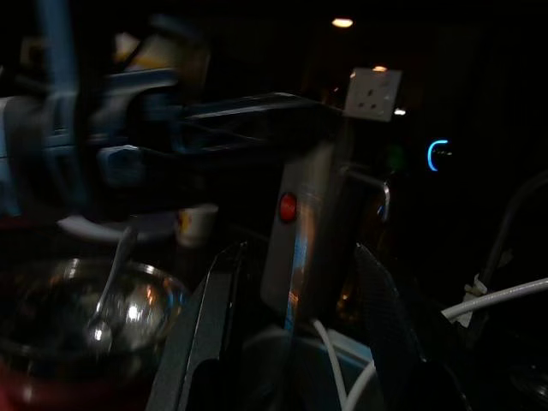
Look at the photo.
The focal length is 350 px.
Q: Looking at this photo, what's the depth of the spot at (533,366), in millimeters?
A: Its depth is about 468 millimeters.
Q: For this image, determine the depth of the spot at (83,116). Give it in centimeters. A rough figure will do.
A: Maybe 13 centimeters.
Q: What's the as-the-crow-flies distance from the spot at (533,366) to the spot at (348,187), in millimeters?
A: 349 millimeters
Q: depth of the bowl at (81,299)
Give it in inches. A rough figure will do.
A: Somewhere near 13 inches.
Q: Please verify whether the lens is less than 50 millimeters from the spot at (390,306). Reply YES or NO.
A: NO.
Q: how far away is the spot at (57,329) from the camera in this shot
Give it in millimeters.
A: Somewhere near 313 millimeters.
